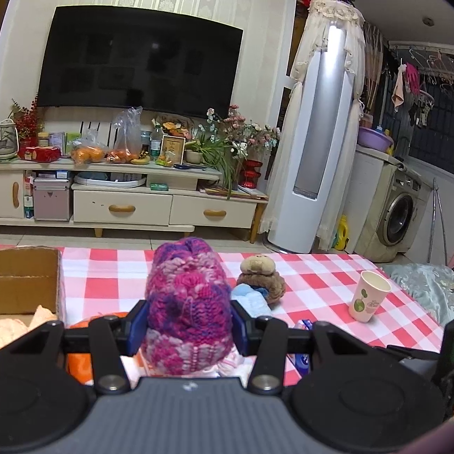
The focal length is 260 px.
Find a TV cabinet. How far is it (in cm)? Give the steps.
Position in the image: (121, 206)
Edge pixels: (118, 229), (121, 164)
Apparent size = √((121 − 118)² + (229 − 164)²) = 65 px
True size ≈ 34.0 cm
Depth = focal length × true size ÷ apparent size = 260 × 34.0 ÷ 65 = 136.0 cm
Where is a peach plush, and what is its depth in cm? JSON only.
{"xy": [6, 332], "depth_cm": 19.2}
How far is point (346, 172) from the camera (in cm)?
134.3
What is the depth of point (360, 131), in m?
1.527
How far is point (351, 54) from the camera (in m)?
0.962
